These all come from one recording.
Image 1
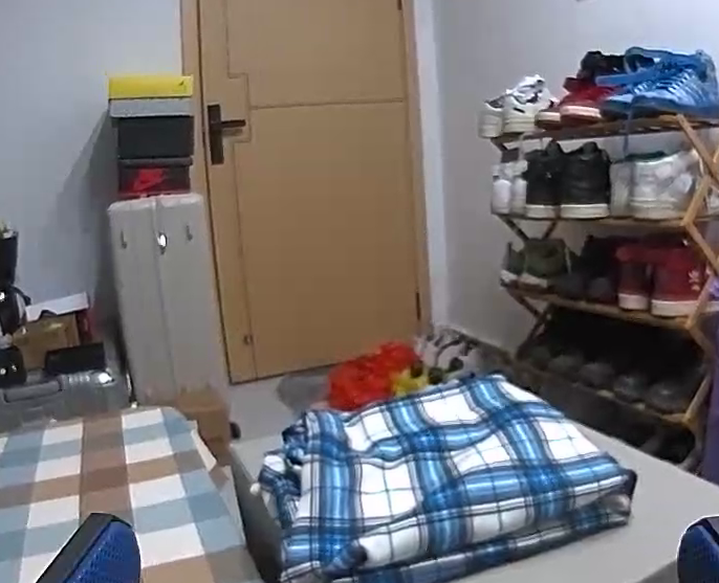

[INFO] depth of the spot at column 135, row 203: 1.8 m
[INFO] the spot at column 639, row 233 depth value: 1.3 m
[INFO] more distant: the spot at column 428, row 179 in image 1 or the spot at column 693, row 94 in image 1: the spot at column 428, row 179 in image 1
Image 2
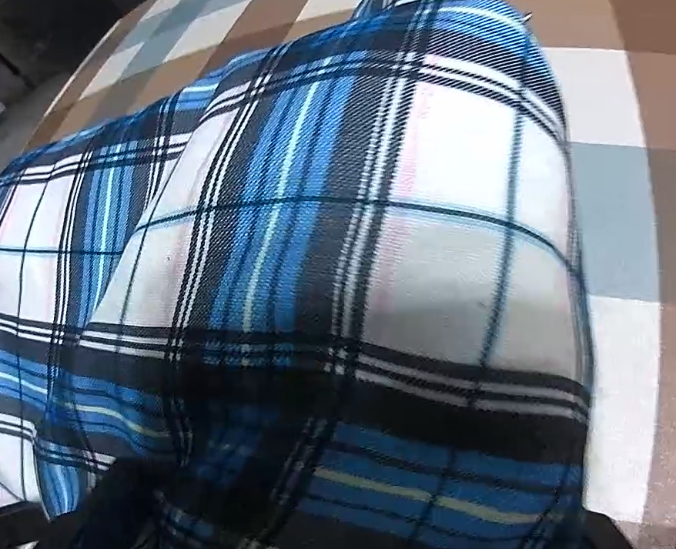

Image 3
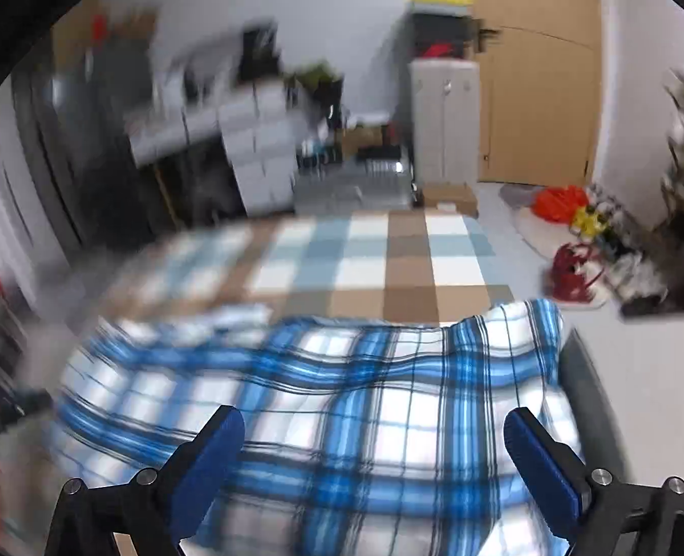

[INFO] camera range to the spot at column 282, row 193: 1.5 m
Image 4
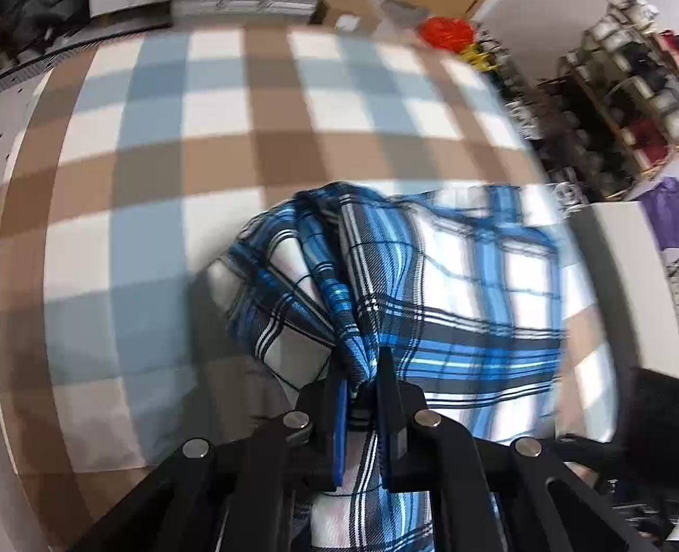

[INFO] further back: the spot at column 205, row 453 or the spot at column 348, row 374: the spot at column 348, row 374
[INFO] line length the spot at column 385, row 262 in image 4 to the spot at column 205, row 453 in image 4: 0.1 m
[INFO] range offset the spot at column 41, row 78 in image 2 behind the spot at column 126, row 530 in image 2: 1.9 m
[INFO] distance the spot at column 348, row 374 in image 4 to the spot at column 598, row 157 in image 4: 1.4 m
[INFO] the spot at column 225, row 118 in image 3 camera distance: 1.3 m
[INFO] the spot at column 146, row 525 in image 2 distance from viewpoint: 0.1 m
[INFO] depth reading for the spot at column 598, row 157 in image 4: 0.9 m
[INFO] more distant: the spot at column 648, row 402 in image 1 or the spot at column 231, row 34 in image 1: the spot at column 231, row 34 in image 1
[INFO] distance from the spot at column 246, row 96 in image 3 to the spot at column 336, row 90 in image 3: 0.4 m
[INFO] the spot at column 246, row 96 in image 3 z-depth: 1.2 m
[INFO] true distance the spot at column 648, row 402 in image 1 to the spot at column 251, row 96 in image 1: 1.8 m
